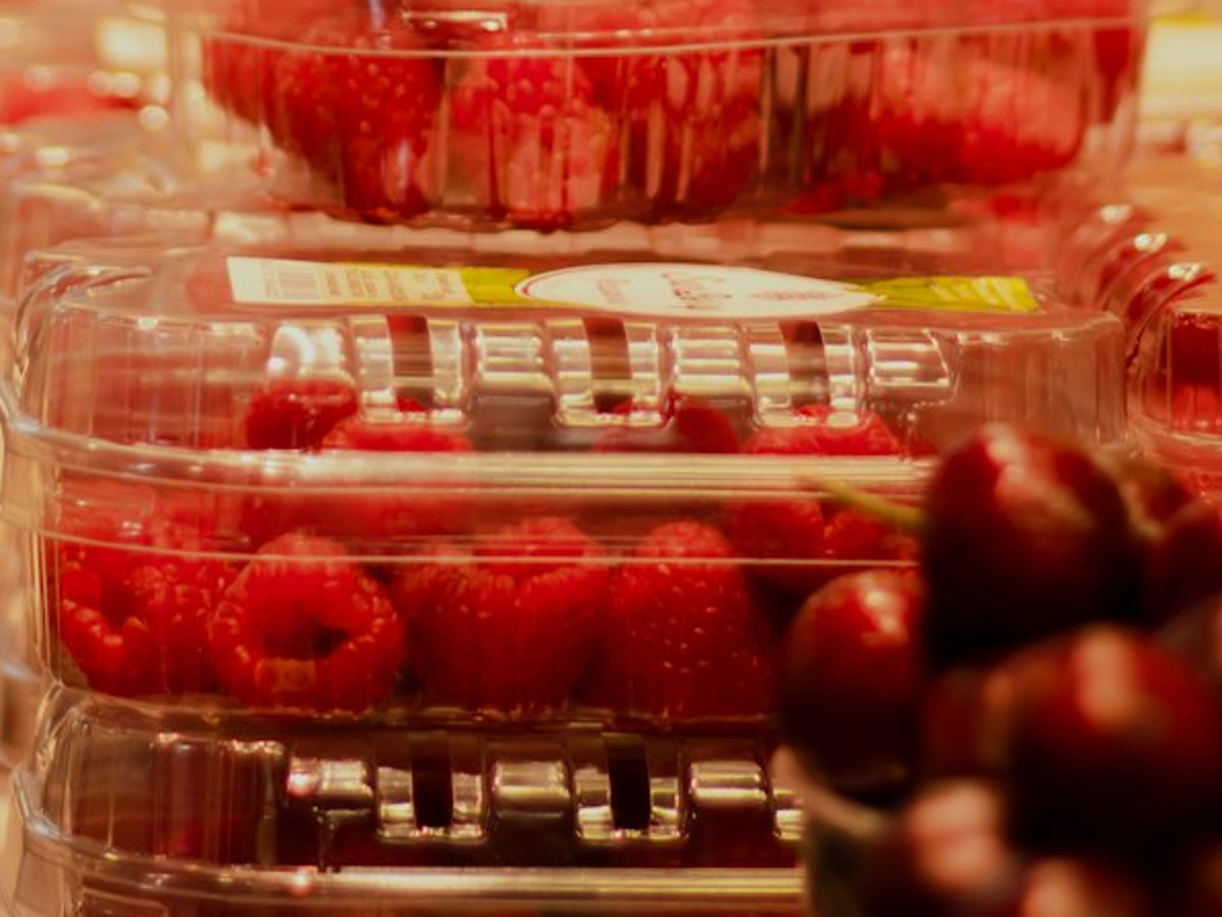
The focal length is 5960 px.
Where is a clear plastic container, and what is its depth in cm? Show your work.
Location: (489, 468)
Endpoints: (9, 513), (1116, 413)
Apparent size = sqrt((1116 - 9)**2 + (513 - 413)**2) = 1112 px
Actual size ~ 12.6 cm
Depth = focal length * actual size / apparent size = 5960 * 12.6 / 1112 = 67.5 cm
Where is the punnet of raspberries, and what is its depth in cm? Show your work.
Location: (685, 52)
Endpoints: (206, 81), (1136, 33)
Apparent size = sqrt((1136 - 206)**2 + (81 - 33)**2) = 931 px
Actual size ~ 11.5 cm
Depth = focal length * actual size / apparent size = 5960 * 11.5 / 931 = 73.6 cm
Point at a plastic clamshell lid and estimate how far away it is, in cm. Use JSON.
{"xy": [525, 372], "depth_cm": 67.4}
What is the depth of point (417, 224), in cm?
72.9
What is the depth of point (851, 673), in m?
0.595
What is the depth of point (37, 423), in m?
0.687
